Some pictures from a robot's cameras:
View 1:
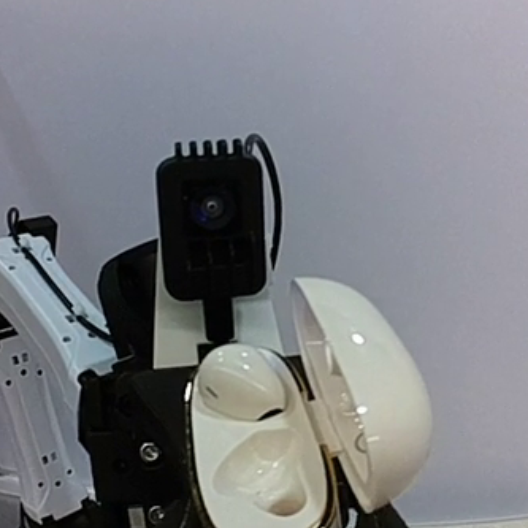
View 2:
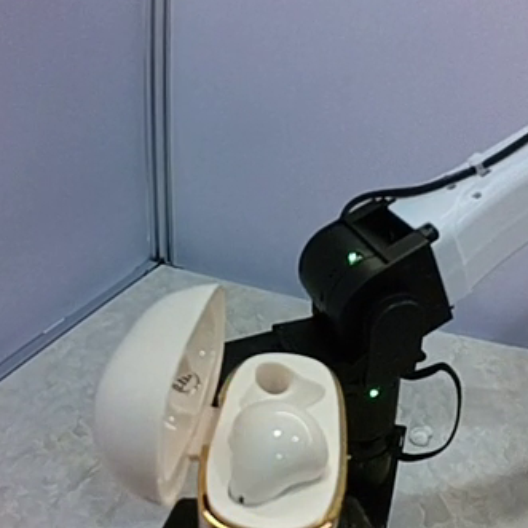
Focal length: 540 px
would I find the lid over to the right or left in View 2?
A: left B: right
A
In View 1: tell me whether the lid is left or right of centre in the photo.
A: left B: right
B
